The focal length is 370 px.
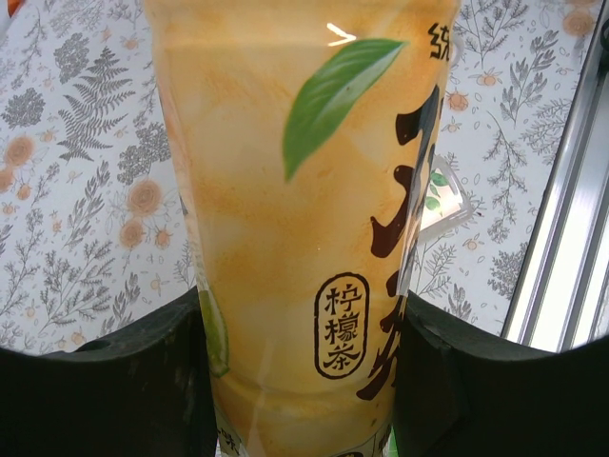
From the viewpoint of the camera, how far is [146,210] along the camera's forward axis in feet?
1.338

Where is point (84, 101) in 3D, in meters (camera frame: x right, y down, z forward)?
(-0.271, -0.160, 0.461)

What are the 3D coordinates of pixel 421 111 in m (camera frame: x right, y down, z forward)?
(0.020, -0.020, 0.063)

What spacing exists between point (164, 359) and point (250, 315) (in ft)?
0.064

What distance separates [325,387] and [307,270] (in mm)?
32

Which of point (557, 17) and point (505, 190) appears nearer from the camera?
point (505, 190)

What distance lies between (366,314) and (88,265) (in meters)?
0.411

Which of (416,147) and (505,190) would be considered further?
(505,190)

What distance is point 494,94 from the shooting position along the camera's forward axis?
0.368m

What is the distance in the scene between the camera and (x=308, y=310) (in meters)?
0.073

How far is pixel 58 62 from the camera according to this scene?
19.09 inches

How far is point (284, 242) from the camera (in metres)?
0.066

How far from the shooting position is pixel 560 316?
0.312m

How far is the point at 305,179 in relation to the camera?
0.201ft

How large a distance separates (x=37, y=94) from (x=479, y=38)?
536 mm

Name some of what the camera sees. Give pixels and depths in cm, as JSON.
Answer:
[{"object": "amber-yellow bottle", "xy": [304, 190], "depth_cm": 6.2}]

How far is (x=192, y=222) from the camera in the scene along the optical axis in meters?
0.076

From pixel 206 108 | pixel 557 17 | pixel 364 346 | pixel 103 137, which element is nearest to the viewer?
pixel 206 108
